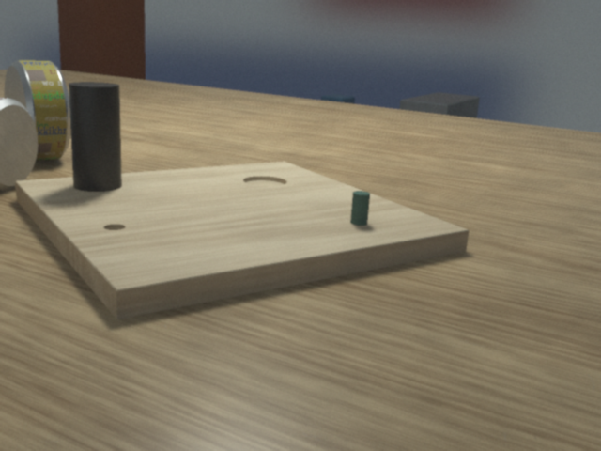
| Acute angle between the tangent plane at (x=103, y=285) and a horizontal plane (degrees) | 89 |
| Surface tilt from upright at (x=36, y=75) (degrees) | 51 |
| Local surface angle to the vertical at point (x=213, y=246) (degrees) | 90 |
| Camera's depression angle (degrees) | 17 |
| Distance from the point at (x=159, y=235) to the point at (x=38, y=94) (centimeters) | 24.9 |
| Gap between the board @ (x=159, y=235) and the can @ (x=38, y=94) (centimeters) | 9.3 |
